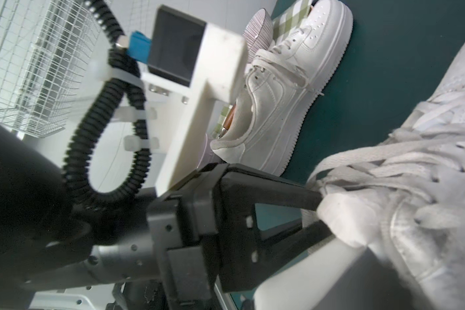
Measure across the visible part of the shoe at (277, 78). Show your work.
Physical size ≈ 10.4 cm
Endpoints: (252, 65), (315, 98)
Size in the image = √((315 - 252)² + (98 - 65)²) = 71 px
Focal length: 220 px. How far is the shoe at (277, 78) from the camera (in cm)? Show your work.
Depth = focal length · physical size / size in the image = 220 · 10.4 / 71 = 32.2 cm
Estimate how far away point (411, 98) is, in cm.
23.0
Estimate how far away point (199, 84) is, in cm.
11.1
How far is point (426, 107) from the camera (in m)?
0.145
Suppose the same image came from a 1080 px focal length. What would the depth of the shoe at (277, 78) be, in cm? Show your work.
Depth = focal length · physical size / size in the image = 1080 · 10.4 / 71 = 158.2 cm
